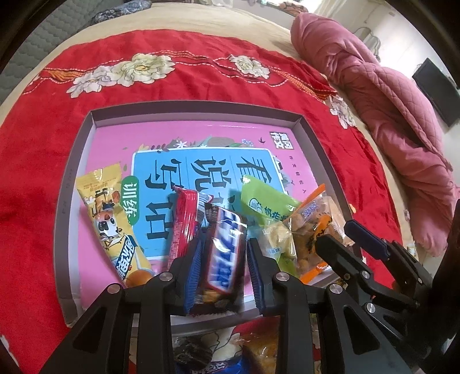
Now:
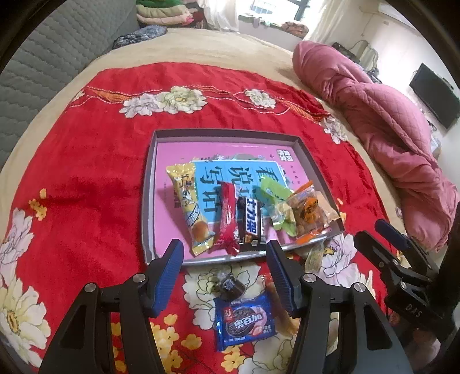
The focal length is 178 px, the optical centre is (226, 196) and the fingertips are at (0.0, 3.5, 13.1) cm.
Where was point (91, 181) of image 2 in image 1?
[15, 192]
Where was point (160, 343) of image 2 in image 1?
out of view
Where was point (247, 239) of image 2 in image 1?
[208, 298]
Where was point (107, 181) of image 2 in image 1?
[30, 190]
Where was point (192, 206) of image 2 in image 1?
[119, 248]
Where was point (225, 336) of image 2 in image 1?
out of view
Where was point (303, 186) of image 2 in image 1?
[312, 194]
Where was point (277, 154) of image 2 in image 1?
[271, 137]
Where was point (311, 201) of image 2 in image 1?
[324, 222]
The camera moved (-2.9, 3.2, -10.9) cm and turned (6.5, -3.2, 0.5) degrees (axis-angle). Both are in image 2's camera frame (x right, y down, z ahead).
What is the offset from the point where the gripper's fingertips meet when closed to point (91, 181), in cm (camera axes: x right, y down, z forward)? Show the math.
Same point in image 1: (15, 192)
Lens distortion: too large to triangulate
Estimated depth ≈ 21.0 cm
Right of the camera ≈ -20.3 cm
Down from the camera ≈ -2.3 cm
Offset = (right, down, depth) − fingertips = (-20.3, -2.3, 21.0) − (0.0, 3.5, 13.1) = (-20.3, -5.8, 7.9) cm
Is that point where the fingertips would close? no
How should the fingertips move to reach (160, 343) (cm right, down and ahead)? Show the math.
Same point in image 1: out of view, so can't triangulate
Estimated depth ≈ 13.9 cm
Right of the camera ≈ -7.4 cm
Down from the camera ≈ 16.5 cm
Offset = (right, down, depth) − fingertips = (-7.4, 16.5, 13.9) − (0.0, 3.5, 13.1) = (-7.4, 13.0, 0.8) cm
Is that point where the fingertips would close? no
